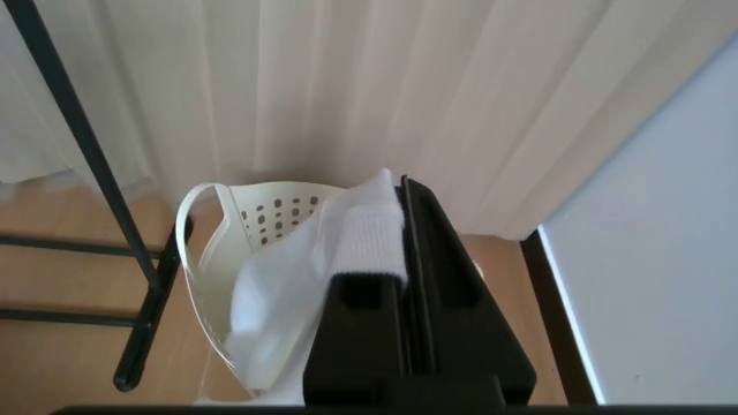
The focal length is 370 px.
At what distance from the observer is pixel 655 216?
71.8 centimetres

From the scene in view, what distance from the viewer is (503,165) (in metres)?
0.867

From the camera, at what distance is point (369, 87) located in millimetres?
705

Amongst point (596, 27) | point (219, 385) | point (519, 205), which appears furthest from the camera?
point (519, 205)

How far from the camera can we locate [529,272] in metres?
1.081

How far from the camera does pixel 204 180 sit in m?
0.959

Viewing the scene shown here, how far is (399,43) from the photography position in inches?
25.15

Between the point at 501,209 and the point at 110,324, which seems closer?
the point at 110,324

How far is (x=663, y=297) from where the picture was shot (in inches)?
27.03

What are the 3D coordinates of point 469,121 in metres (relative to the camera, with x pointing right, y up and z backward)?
(0.213, 0.177, -0.771)

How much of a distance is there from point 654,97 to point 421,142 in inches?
17.39

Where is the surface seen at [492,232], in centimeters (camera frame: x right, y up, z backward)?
(37.1, -7.1, -109.7)

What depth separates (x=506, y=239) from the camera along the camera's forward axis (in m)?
1.129

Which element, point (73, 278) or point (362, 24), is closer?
point (362, 24)

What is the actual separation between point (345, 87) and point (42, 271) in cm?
78.2

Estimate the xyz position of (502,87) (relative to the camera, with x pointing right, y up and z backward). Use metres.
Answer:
(0.254, 0.226, -0.699)

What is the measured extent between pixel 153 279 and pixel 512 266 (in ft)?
3.017

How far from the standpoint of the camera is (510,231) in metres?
1.084

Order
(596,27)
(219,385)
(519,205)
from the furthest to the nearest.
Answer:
1. (519,205)
2. (219,385)
3. (596,27)

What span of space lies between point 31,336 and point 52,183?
1.338ft

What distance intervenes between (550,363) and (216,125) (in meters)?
0.984

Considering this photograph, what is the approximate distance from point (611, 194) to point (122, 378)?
1.078 metres

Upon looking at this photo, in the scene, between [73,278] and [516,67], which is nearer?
[516,67]
